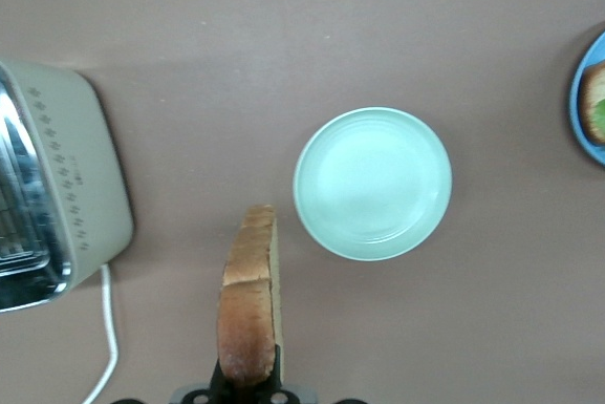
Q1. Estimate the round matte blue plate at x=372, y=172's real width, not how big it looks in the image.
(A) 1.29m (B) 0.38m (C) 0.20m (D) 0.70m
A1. (C)

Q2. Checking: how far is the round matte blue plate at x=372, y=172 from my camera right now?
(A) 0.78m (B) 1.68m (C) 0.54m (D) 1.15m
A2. (C)

